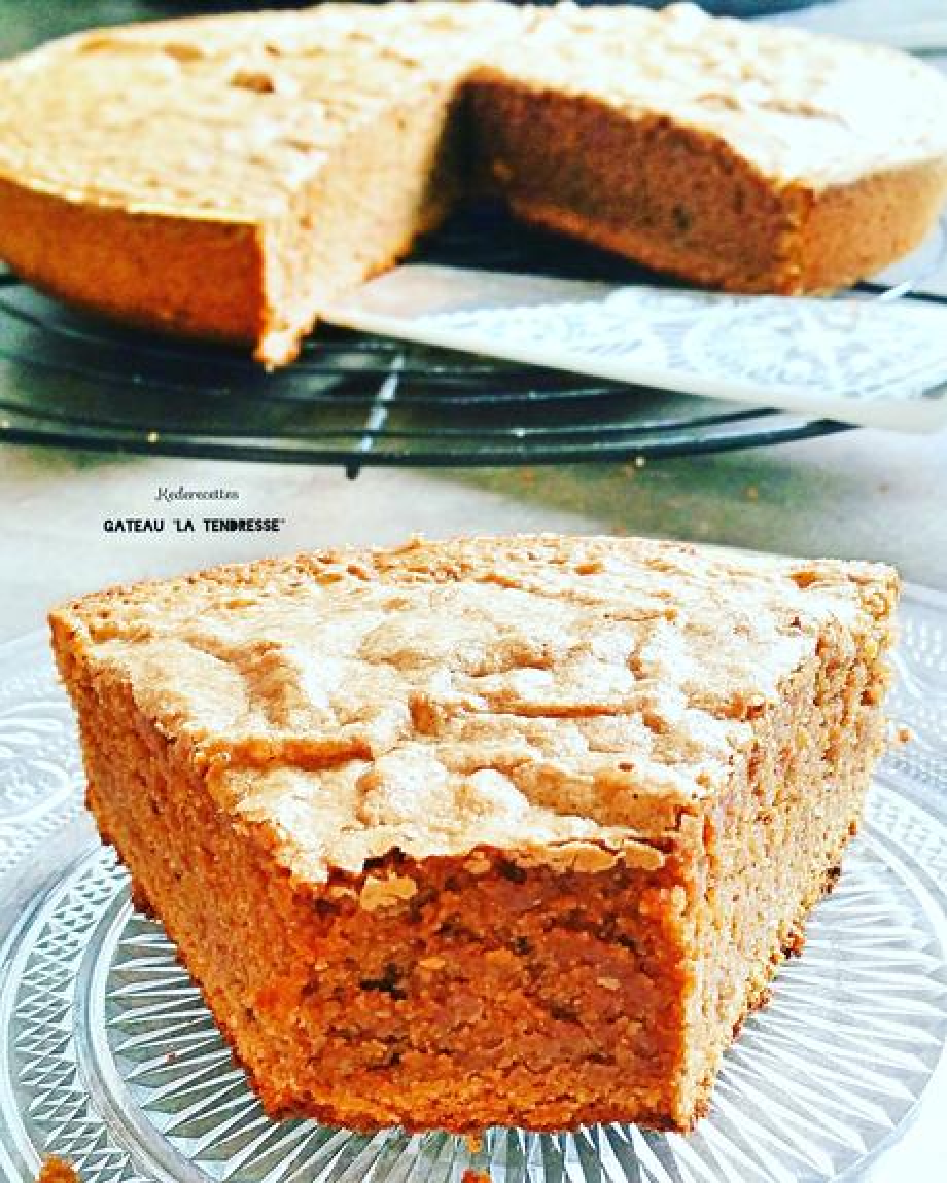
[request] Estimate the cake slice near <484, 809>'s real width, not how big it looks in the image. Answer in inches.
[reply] 3in
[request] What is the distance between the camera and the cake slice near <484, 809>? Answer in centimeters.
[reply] 25cm
